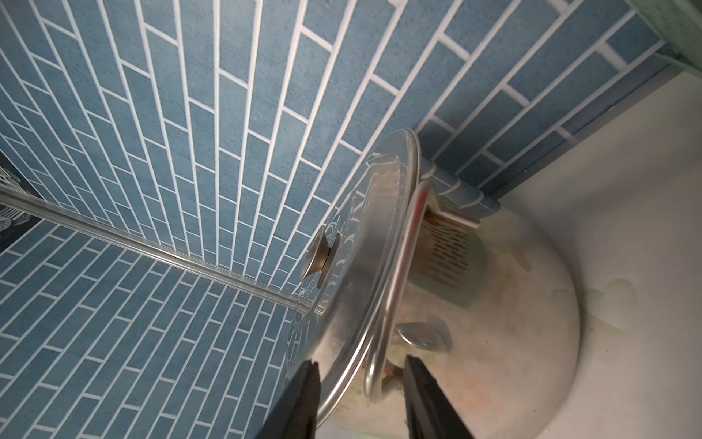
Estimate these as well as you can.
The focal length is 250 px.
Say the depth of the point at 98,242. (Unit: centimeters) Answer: 68.5 centimeters
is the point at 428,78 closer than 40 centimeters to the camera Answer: Yep
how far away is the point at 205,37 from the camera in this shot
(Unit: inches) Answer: 10.9 inches
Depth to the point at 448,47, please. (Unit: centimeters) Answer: 24.6 centimeters
